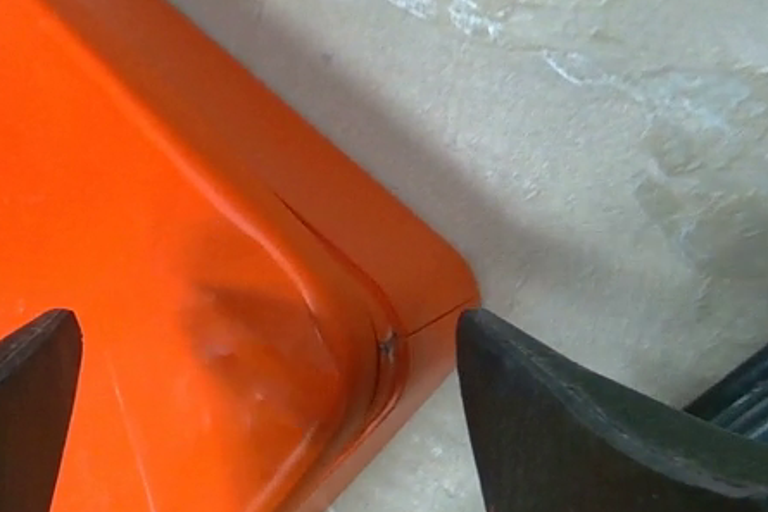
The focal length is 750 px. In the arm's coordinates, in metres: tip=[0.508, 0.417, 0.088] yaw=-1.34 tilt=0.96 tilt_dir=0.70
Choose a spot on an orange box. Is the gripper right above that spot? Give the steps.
Orange box: at (80, 173)
Going straight down, the gripper lands at: (266, 323)
Gap right in the image ≈ -0.054 m
Gap up in the image ≈ 0.030 m
Image right, in the arm's axes = (cos(yaw), sin(yaw)) = (cos(-1.34), sin(-1.34)) = (0.229, -0.973)
Image up, in the arm's axes = (-sin(yaw), cos(yaw)) = (0.973, 0.229)
Move = gap right · image right + gap up · image up = -0.054 · (0.229, -0.973) + 0.030 · (0.973, 0.229) = (0.017, 0.059) m
Goal = tip + move = (0.508, 0.417) + (0.017, 0.059) = (0.525, 0.476) m
Distance to move = √(0.017² + 0.059²) = 0.061 m
Lined up (within 0.02 m)? 0.061 ≥ 0.02, so no
